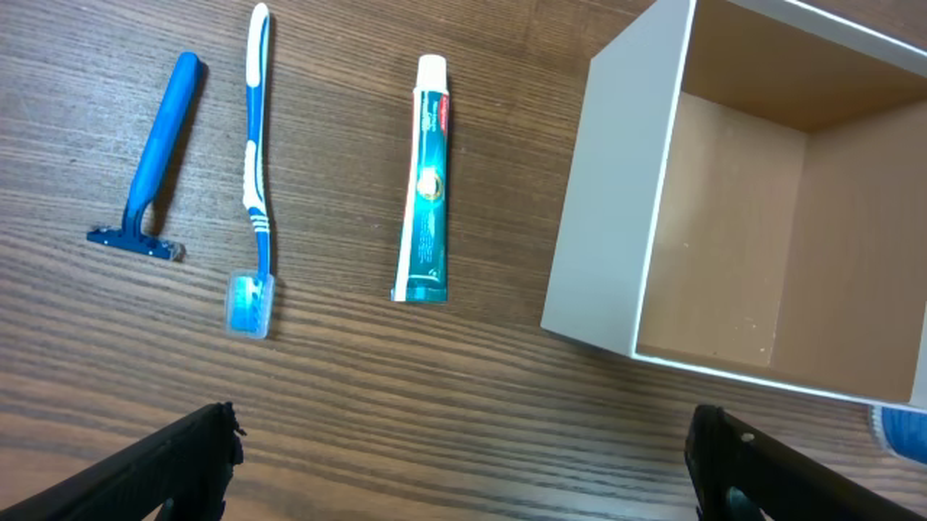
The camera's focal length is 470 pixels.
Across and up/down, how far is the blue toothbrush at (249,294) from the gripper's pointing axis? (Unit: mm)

The gripper should go 115 mm left and 55 mm down.

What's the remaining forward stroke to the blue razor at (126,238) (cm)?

Around 15 cm forward.

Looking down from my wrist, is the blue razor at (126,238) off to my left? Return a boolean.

True

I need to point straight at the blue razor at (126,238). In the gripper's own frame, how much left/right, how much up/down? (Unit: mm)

The in-plane displacement from the gripper axis to the blue razor at (126,238) amounts to 177 mm left and 24 mm down.

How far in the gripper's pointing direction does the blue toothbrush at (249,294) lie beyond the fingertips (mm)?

Around 148 mm to go.

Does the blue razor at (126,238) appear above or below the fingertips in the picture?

In the picture, the blue razor at (126,238) is above the fingertips.

